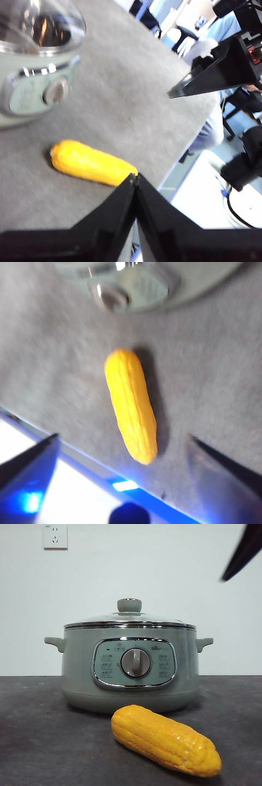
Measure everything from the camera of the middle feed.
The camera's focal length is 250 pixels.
the corn seen at (131, 405) distance to camera: 27.1 cm
